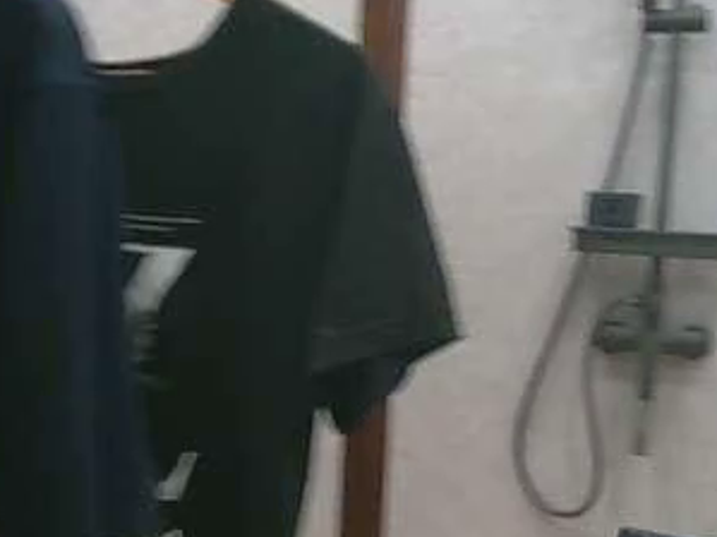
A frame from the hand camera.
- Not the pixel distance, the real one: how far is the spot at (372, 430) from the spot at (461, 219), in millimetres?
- The vector from the spot at (372, 430) to the spot at (461, 219) has a length of 856mm.
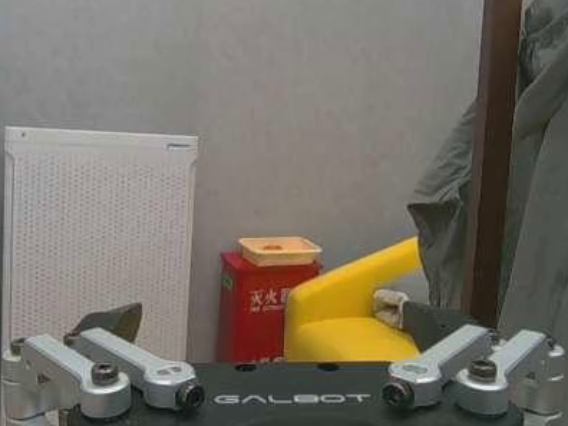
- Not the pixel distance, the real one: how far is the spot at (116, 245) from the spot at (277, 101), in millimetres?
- The vector from the spot at (116, 245) to the spot at (277, 101) has a length of 919mm.
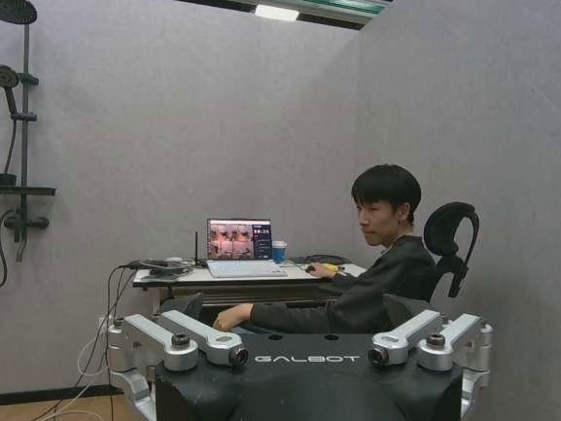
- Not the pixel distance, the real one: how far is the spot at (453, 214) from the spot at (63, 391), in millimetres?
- The vector from the spot at (453, 214) to the spot at (63, 391) has a length of 2092mm.
